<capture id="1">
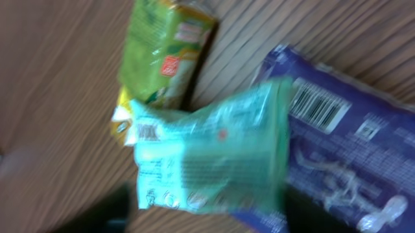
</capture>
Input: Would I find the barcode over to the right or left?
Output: right
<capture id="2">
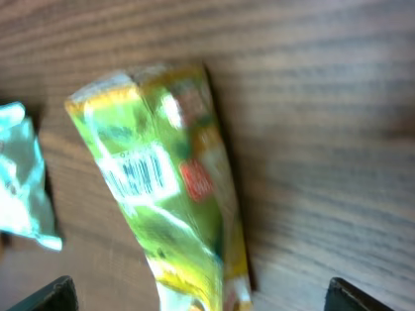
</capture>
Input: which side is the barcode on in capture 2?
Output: left
